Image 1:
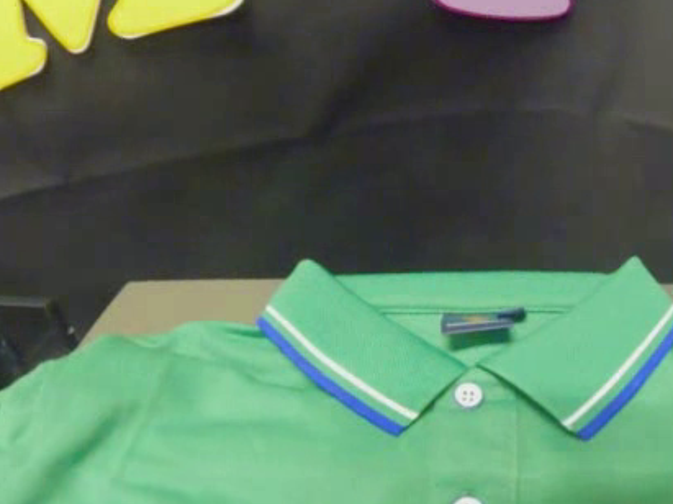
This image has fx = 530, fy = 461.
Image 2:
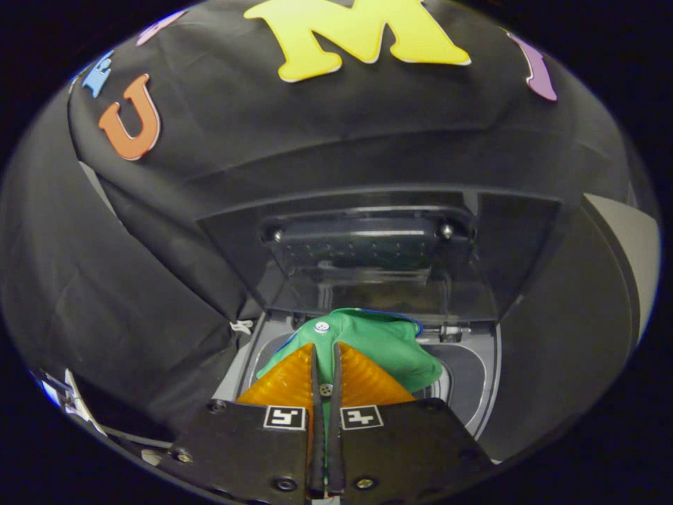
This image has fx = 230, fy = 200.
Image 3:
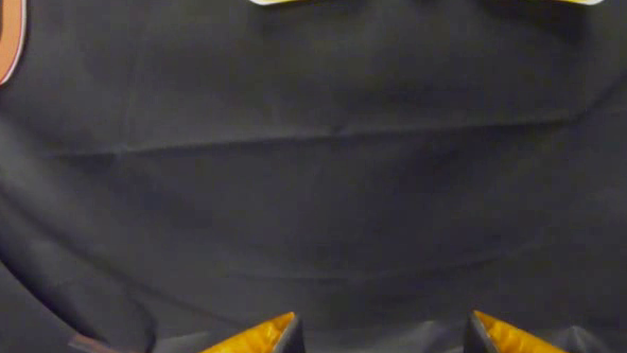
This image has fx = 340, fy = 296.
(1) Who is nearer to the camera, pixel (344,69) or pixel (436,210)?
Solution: pixel (344,69)
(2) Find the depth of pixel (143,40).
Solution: approx. 0.325 m
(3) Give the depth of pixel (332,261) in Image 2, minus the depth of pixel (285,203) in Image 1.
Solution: -0.440 m
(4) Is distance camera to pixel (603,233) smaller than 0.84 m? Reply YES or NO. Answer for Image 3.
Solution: YES
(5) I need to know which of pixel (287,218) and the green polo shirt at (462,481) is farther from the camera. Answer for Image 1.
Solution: pixel (287,218)
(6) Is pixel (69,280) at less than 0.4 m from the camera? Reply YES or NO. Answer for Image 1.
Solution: NO
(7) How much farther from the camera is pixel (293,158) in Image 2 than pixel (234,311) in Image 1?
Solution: 0.193 m
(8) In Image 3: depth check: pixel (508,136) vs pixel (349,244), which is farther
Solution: pixel (349,244)
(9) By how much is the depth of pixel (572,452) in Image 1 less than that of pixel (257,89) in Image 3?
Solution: 0.234 m
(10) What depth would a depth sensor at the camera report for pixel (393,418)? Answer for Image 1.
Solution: approx. 0.147 m
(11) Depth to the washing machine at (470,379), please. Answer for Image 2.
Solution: approx. 0.207 m
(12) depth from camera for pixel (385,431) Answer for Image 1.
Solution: approx. 0.146 m
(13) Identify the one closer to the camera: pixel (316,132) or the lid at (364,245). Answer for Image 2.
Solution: the lid at (364,245)
